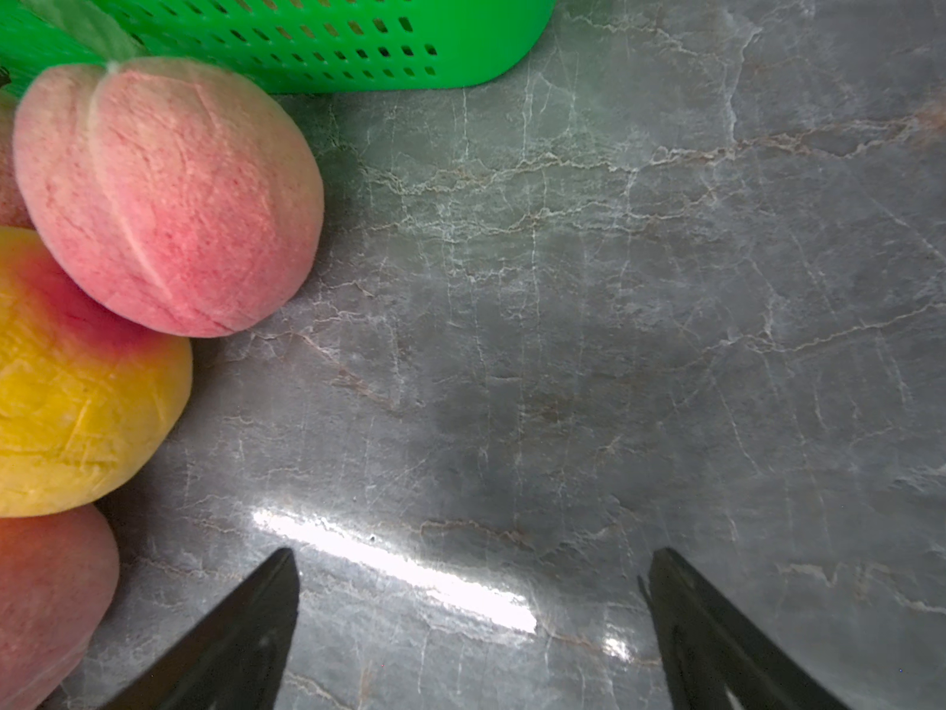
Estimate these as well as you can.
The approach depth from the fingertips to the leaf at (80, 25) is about 57 millimetres.
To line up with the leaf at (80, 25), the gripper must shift left.
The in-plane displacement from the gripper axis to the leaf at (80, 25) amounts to 96 millimetres left and 110 millimetres up.
